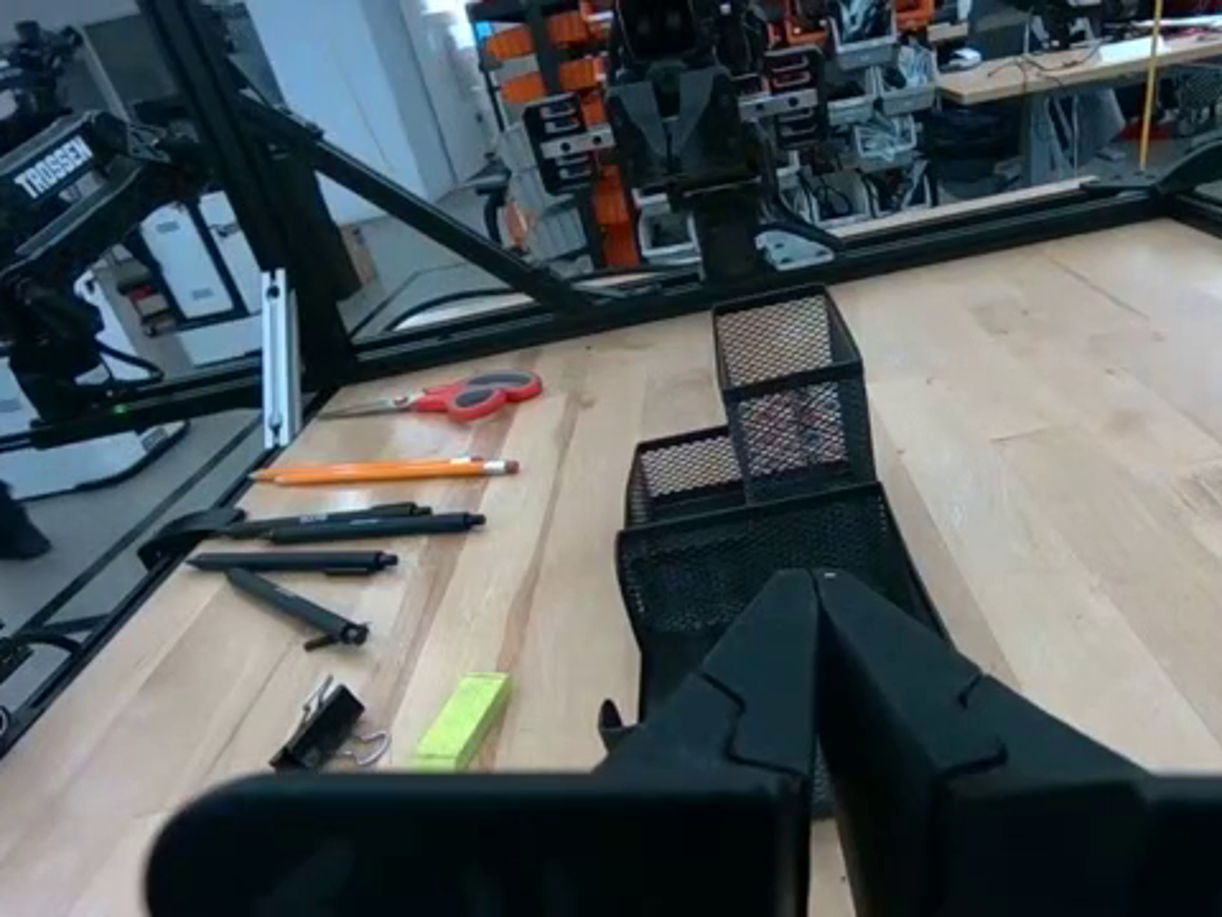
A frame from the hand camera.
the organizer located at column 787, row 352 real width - 1.9 inches
